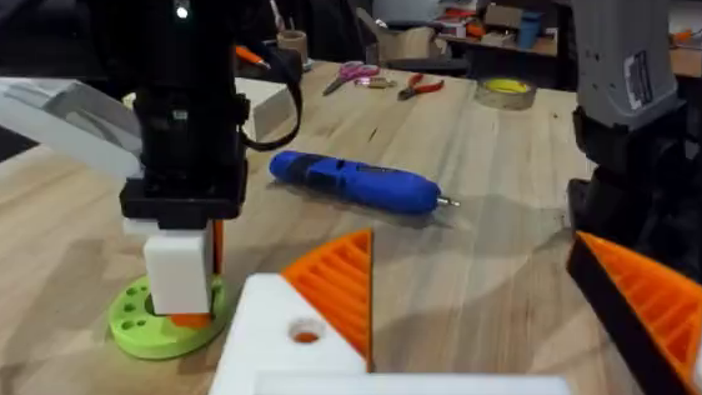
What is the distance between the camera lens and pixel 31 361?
1.099 ft

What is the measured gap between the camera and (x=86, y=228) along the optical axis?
18.72 inches

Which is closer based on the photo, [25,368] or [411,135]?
[25,368]

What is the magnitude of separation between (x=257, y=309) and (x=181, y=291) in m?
0.18

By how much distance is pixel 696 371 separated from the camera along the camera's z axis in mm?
126

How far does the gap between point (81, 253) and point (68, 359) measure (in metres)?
0.13

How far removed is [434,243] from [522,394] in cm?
36.8

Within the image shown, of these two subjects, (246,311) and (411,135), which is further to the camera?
(411,135)

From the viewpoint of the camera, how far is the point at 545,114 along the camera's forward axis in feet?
2.54

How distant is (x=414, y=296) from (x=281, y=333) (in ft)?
0.92

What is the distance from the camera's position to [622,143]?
380mm

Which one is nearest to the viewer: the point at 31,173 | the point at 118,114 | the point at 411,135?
the point at 118,114

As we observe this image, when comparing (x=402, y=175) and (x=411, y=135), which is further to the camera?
(x=411, y=135)

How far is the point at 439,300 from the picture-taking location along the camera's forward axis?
1.290ft

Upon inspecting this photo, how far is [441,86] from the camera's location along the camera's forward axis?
2.882ft

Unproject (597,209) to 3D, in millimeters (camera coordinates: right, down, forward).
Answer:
(246, 12, 447)

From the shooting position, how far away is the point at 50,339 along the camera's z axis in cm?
35.2

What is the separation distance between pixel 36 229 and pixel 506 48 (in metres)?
1.72

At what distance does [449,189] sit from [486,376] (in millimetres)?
465

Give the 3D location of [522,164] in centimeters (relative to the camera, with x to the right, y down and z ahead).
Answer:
(23.5, -4.5, 61.9)

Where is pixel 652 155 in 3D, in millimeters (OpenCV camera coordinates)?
(259, -36, 385)

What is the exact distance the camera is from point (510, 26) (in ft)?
6.08

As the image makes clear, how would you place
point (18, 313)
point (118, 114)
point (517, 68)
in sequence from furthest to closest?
point (517, 68) → point (18, 313) → point (118, 114)
